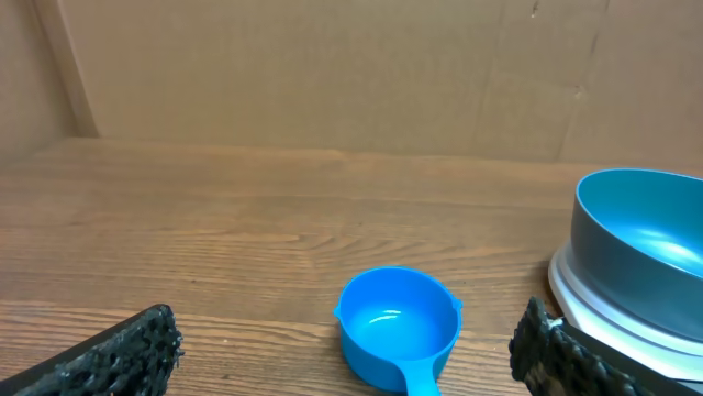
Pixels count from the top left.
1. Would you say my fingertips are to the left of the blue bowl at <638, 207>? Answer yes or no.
yes
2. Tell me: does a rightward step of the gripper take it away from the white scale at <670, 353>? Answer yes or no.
no
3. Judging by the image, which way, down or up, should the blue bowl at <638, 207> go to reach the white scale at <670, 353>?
down
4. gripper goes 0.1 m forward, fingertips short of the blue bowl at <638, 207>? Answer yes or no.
yes
